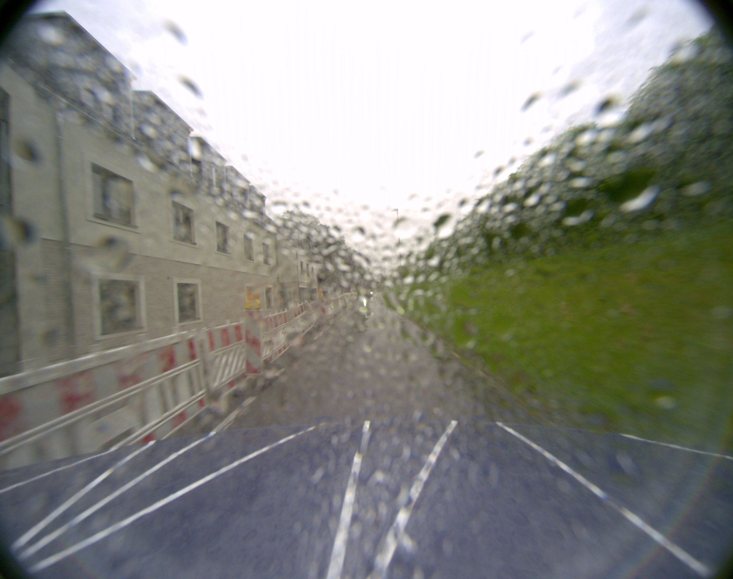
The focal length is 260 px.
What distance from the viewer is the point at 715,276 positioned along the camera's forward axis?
3.14 metres

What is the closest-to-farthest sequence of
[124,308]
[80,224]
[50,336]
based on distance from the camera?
1. [50,336]
2. [80,224]
3. [124,308]

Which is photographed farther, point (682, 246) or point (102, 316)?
point (102, 316)

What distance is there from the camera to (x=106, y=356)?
6367mm

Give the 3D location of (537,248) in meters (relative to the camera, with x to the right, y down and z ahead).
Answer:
(6.30, -1.61, 9.55)

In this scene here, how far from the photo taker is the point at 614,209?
20.3ft

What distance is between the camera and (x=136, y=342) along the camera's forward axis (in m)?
7.19

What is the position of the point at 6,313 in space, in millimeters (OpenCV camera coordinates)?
(-7874, 458, 5604)

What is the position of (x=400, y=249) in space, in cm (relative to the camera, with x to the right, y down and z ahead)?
(284, -372, 2240)

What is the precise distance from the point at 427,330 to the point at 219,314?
8.81 m

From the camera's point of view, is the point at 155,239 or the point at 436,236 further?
the point at 436,236

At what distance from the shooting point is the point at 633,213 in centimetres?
598

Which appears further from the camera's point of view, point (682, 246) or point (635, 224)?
point (635, 224)

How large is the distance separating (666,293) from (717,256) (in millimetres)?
713

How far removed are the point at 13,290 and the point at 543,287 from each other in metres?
12.0

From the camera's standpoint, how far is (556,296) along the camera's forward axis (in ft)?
18.6

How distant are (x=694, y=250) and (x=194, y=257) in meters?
13.0

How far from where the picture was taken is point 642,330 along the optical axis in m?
3.41

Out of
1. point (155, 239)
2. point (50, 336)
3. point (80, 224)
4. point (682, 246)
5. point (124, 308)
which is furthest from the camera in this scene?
point (155, 239)

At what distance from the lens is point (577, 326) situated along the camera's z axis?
170 inches

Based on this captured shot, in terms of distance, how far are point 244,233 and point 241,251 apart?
1041 millimetres

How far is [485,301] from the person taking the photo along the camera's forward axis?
8.25 meters

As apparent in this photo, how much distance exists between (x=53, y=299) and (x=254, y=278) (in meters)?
9.53
